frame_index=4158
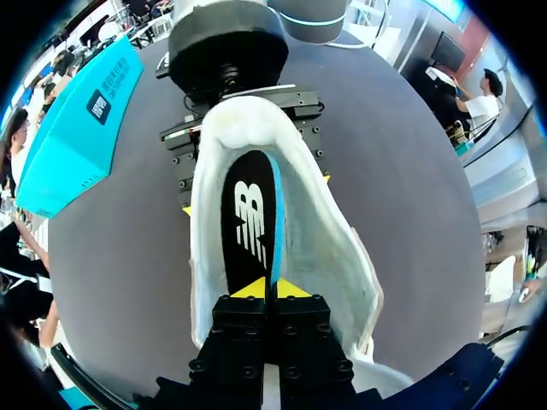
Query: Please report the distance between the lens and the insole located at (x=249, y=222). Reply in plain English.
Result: 4.4 inches, roughly.
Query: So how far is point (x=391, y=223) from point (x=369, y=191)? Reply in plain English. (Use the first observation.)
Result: About 1.9 inches, straight-line.
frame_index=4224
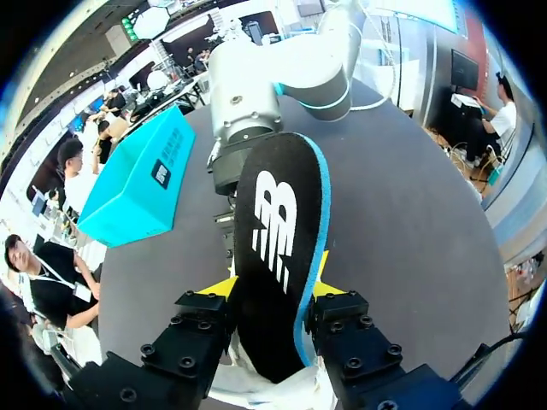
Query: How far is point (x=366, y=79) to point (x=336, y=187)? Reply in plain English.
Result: I'd say 85.8 inches.
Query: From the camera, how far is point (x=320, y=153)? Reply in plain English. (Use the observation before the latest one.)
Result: It's 5.5 inches away.
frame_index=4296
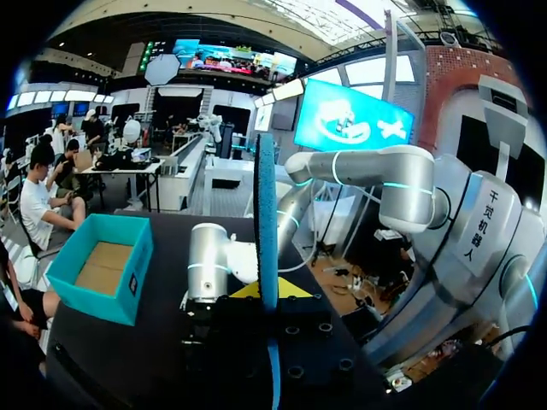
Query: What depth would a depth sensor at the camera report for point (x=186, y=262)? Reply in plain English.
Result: 23.9 inches or so.
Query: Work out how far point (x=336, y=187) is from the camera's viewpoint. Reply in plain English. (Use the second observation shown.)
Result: Maybe 11.5 inches.
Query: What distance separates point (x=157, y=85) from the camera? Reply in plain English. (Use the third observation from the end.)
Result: Roughly 9.7 inches.
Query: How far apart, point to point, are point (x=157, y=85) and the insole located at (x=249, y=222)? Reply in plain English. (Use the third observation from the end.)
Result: That's roughly 14.4 inches.
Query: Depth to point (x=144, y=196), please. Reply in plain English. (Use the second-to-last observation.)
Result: 10.8 inches.
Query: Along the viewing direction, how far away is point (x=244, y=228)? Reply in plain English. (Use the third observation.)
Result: 36.6 inches or so.
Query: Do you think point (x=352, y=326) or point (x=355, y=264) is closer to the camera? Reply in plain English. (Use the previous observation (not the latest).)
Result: Point (x=352, y=326), it seems.
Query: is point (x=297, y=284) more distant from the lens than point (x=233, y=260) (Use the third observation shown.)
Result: Yes
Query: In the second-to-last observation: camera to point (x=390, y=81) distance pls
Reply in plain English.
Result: 46.5 inches.
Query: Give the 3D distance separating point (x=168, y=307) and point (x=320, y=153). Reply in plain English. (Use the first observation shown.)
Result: Around 8.6 inches.
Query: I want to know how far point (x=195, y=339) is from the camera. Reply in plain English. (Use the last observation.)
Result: It's roughly 11.8 inches from the lens.
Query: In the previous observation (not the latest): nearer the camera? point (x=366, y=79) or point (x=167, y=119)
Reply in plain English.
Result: Point (x=167, y=119).
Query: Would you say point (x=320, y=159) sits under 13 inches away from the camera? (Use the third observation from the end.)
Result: Yes
